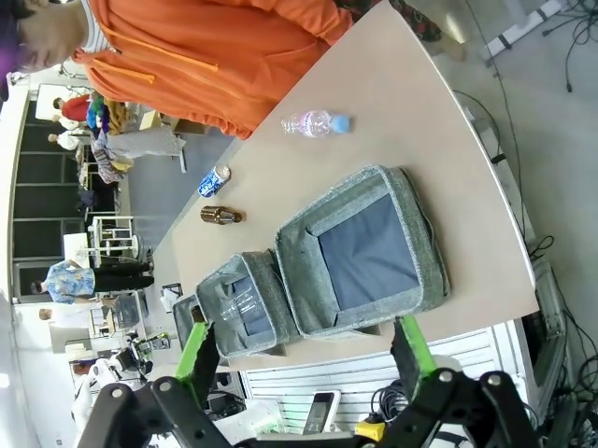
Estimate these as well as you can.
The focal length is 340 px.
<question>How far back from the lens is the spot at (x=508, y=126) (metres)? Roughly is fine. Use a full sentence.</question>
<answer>The spot at (x=508, y=126) has a depth from the camera of 1.20 metres.</answer>
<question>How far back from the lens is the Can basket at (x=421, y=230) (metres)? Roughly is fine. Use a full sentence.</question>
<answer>The Can basket at (x=421, y=230) has a depth from the camera of 0.47 metres.</answer>
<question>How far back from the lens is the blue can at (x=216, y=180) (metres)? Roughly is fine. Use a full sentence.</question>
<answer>The blue can at (x=216, y=180) has a depth from the camera of 0.95 metres.</answer>
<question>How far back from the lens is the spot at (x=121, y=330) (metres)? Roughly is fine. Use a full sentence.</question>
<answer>The spot at (x=121, y=330) has a depth from the camera of 2.53 metres.</answer>
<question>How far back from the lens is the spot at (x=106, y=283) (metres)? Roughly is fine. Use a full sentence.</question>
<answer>The spot at (x=106, y=283) has a depth from the camera of 4.19 metres.</answer>
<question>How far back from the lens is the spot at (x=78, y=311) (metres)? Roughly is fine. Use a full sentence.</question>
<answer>The spot at (x=78, y=311) has a depth from the camera of 4.27 metres.</answer>
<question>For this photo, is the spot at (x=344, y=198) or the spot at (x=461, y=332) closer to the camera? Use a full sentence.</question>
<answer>Between the spot at (x=344, y=198) and the spot at (x=461, y=332), the one that comes first in depth is the spot at (x=461, y=332).</answer>
